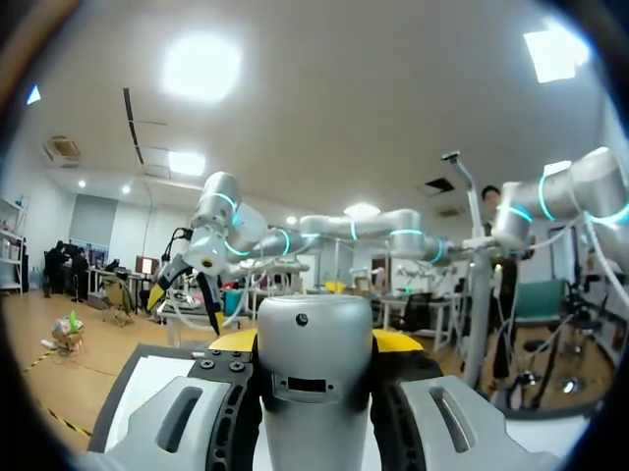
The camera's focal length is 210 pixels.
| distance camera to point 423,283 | 360 cm. |
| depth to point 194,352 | 52 cm. |
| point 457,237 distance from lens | 403 cm. |
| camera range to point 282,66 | 122 cm. |
